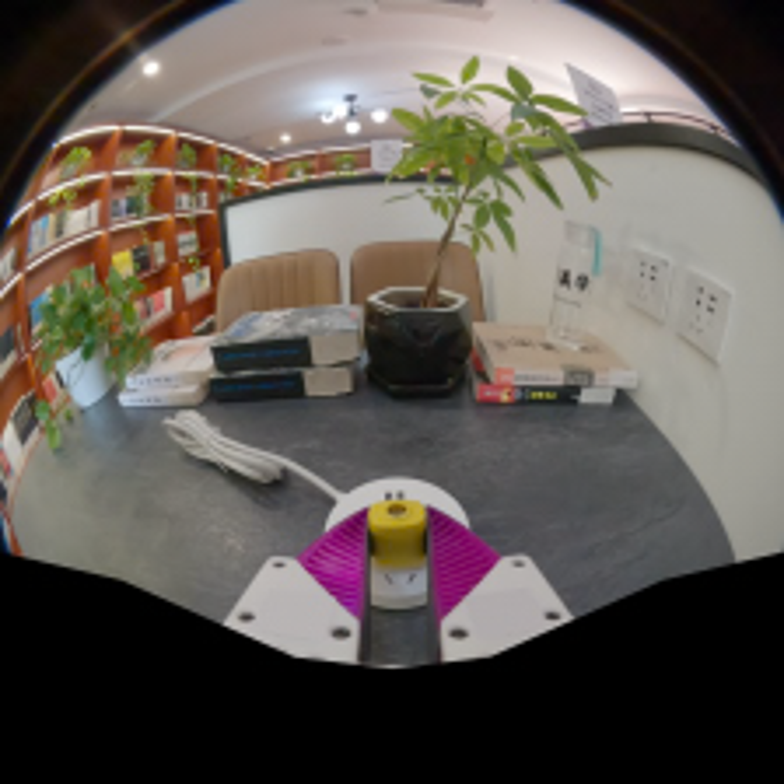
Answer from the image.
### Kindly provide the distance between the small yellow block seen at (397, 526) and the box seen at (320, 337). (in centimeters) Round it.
Around 28 centimeters.

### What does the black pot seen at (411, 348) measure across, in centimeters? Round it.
I'd put it at 13 centimeters.

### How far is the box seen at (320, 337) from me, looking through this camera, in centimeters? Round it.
I'd say 36 centimeters.

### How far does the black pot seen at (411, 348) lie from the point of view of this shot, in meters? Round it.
0.34 meters from the camera.

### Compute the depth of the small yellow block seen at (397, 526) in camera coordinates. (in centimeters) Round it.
It's 13 centimeters away.

